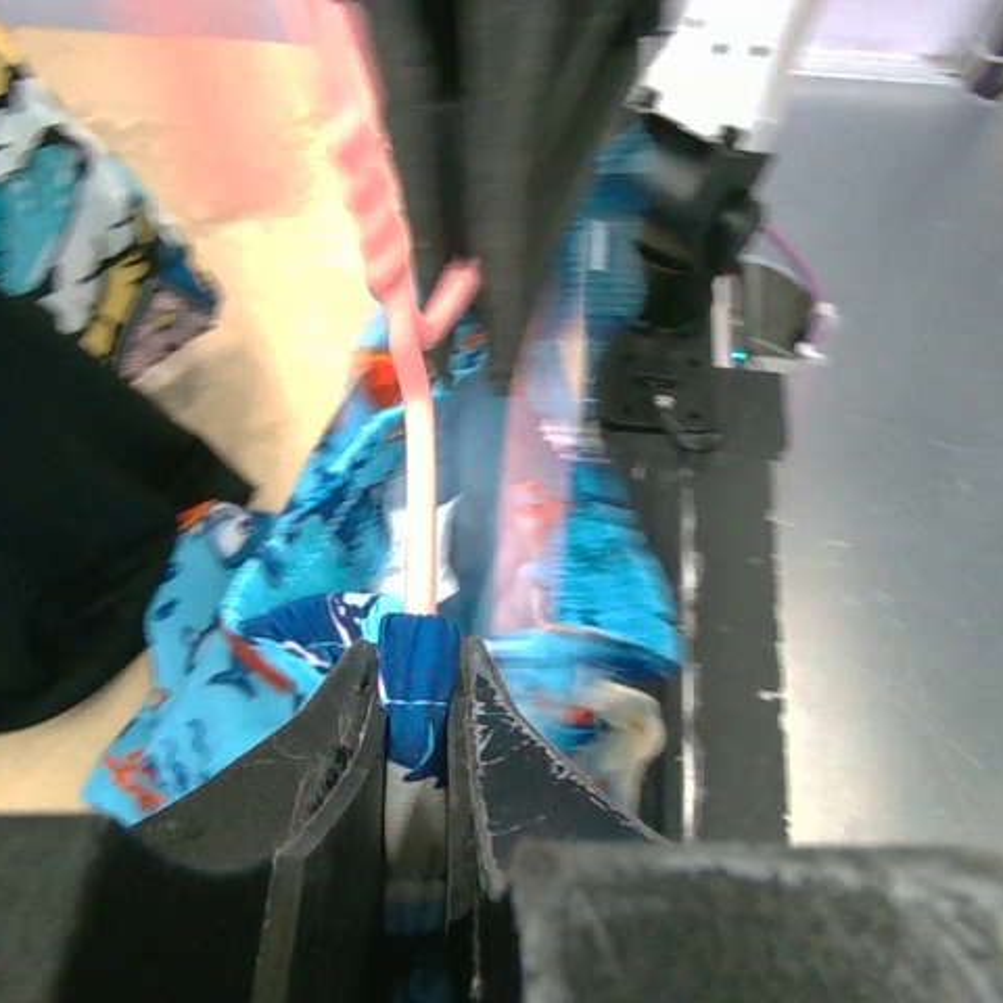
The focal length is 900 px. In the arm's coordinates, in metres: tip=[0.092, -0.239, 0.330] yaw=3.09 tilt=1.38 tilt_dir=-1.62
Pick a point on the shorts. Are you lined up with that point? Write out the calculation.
Shorts: at (418, 701)
Where the gripper would land if it went straight down: (465, 916)
Error right in the picture ≈ 0.001 m
Error up in the picture ≈ -0.017 m, ignoring height (the point only appears above the landing spot because of the viewpoint)
Picture right, in the arm's axes = (cos(yaw), sin(yaw)) = (cos(3.09), sin(3.09)) = (-0.999, 0.052)
Picture up, in the arm's axes = (-sin(yaw), cos(yaw)) = (-0.052, -0.999)
Move = error right × picture right + error up × picture up = 0.001 × (-0.999, 0.052) + (-0.017) × (-0.052, -0.999) = (0.000, 0.017) m
Target = tip + move = (0.092, -0.239) + (0.000, 0.017) = (0.092, -0.222) m
Length of the move = √(0.000² + 0.017²) = 0.017 m
Lined up (within 0.02 m)? 0.017 < 0.02, so yes
